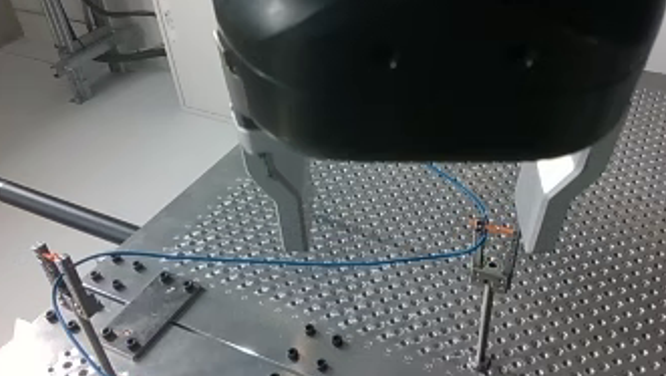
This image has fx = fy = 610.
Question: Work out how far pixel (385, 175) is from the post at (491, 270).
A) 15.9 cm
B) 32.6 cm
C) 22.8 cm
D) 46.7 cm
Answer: B) 32.6 cm

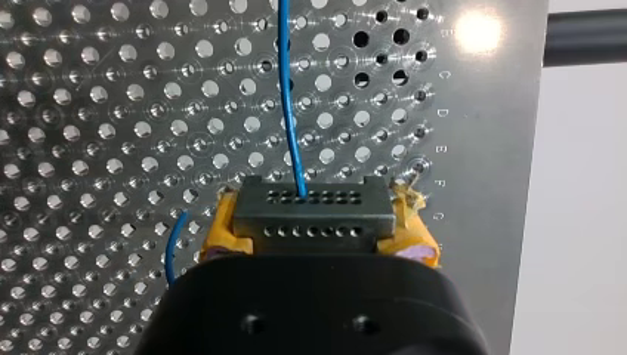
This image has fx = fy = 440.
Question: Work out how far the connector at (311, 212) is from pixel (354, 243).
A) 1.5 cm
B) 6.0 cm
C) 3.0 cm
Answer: A) 1.5 cm

